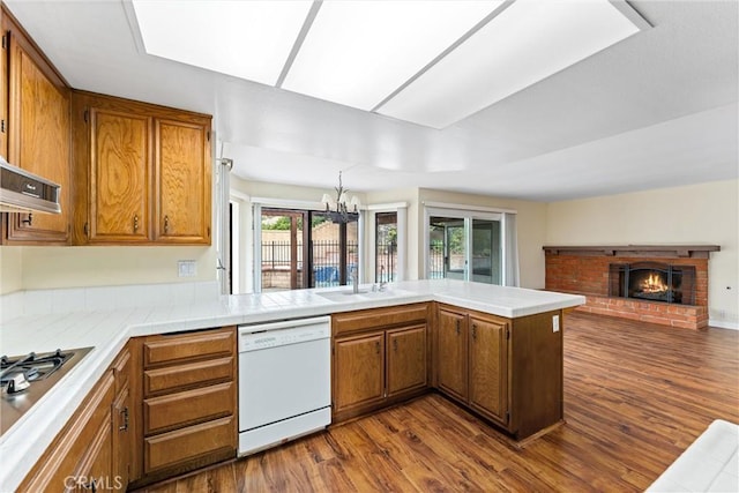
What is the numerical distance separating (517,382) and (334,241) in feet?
14.4

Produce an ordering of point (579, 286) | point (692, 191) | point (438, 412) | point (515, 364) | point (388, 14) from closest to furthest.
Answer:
point (388, 14), point (515, 364), point (438, 412), point (692, 191), point (579, 286)

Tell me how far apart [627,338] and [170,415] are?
5.35 m

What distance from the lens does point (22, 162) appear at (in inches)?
53.9

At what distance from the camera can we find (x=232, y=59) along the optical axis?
58.2 inches

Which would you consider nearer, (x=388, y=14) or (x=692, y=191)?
(x=388, y=14)

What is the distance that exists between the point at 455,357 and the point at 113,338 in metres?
2.20

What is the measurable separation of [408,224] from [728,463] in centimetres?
484

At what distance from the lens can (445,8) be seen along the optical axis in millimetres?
1154

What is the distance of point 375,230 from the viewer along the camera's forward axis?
6082mm

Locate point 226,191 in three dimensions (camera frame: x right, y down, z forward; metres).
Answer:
(-1.31, -0.51, 2.88)

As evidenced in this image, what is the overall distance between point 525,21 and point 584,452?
2.46 meters

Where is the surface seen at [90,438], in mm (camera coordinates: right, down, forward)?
(-997, 685, 1116)

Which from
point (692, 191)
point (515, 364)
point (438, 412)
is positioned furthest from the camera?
point (692, 191)

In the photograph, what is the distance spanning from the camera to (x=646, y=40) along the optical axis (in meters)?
1.38

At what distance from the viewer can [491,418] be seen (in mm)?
2227

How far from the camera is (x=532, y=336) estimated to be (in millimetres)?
2148

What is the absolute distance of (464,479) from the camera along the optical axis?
1777 mm

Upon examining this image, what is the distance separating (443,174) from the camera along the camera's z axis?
173 inches

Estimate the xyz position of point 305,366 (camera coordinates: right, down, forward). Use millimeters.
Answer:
(-435, 815, 2121)

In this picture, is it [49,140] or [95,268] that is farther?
[95,268]

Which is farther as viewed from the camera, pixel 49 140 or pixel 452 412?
pixel 452 412

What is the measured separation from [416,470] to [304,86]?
230 cm
